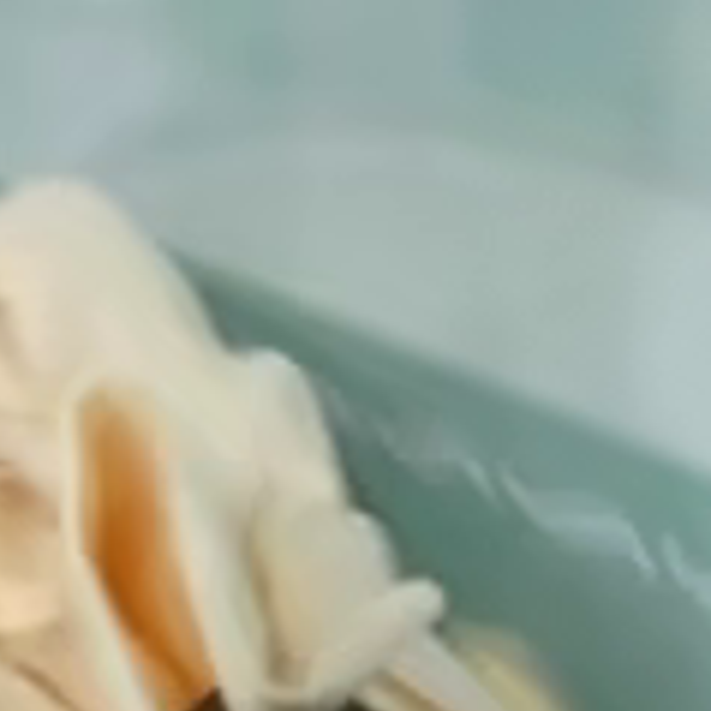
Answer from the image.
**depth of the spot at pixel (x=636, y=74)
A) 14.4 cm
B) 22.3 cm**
B) 22.3 cm

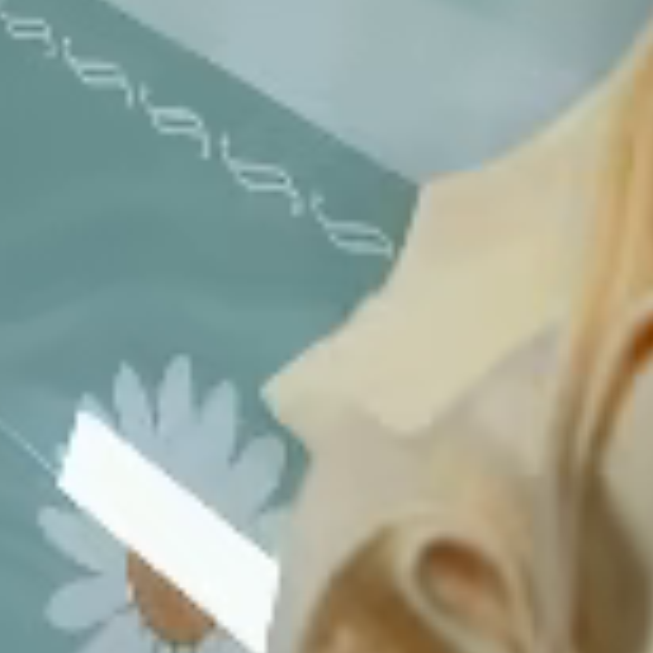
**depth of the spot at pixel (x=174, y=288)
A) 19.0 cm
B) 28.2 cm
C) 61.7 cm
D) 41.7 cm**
D) 41.7 cm

